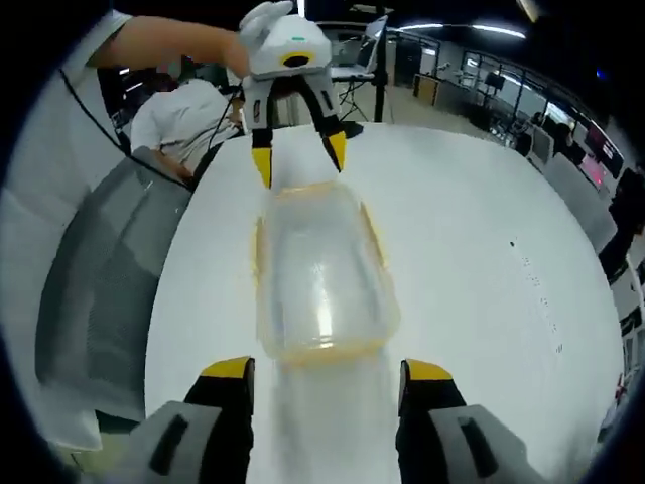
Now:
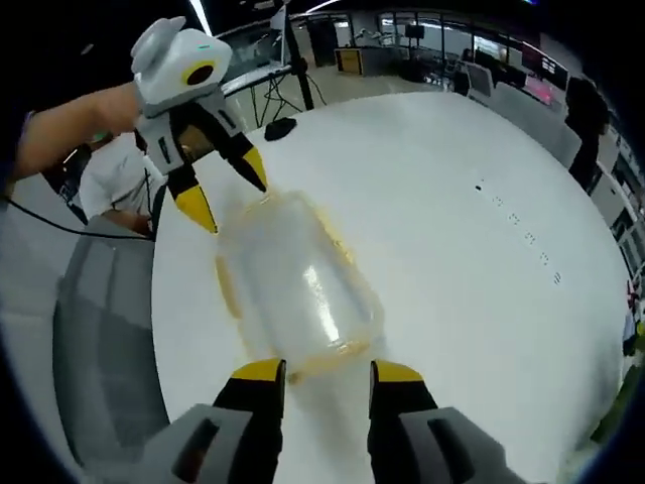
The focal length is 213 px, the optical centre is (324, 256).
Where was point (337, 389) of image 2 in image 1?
[328, 379]
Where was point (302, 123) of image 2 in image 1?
[369, 132]
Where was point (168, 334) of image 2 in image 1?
[178, 271]
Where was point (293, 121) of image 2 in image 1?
[360, 127]
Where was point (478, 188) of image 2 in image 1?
[511, 243]
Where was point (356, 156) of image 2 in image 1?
[412, 176]
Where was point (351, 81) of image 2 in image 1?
[421, 109]
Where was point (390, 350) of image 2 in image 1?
[392, 358]
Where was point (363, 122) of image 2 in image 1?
[426, 149]
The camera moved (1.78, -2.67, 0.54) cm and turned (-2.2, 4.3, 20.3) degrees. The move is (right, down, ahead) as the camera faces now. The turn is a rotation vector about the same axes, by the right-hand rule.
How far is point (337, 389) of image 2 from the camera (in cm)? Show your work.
Match in image 1: (328, 379)
Lens distortion: too large to triangulate
Depth ≈ 18.1 cm
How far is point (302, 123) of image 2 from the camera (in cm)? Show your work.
Match in image 1: (369, 132)
Lens distortion: too large to triangulate
Depth ≈ 47.6 cm
